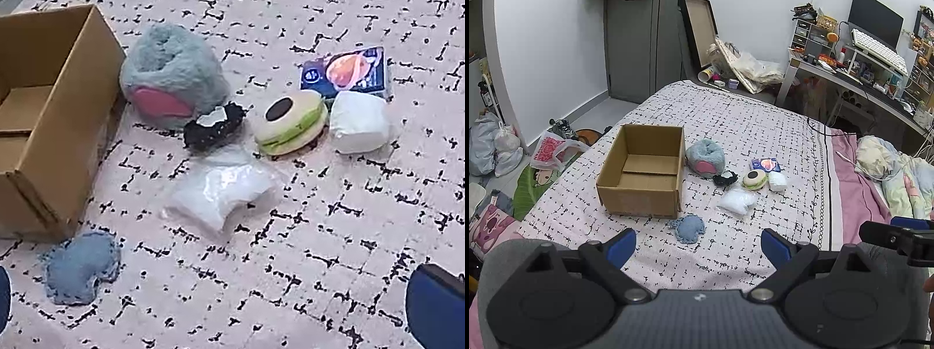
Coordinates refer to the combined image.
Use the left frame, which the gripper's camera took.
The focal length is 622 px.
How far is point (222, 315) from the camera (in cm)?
39.8
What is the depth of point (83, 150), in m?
0.511
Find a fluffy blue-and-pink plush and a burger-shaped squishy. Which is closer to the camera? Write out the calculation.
Fluffy blue-and-pink plush: at (174, 72), depth ≈ 51.4 cm
Burger-shaped squishy: at (290, 124), depth ≈ 45.8 cm
Comparison: 45.8 < 51.4
Closer: burger-shaped squishy
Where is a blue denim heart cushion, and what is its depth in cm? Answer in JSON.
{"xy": [81, 268], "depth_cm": 44.6}
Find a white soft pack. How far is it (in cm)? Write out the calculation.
Location: (360, 121)
Edges: (329, 123), (391, 123)
Size in pixels = 391 − 329 = 62 px
Real size ≈ 4.6 cm
Depth = focal length × real size / size in pixels = 622 × 4.6 / 62 = 46.1 cm
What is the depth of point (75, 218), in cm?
49.1
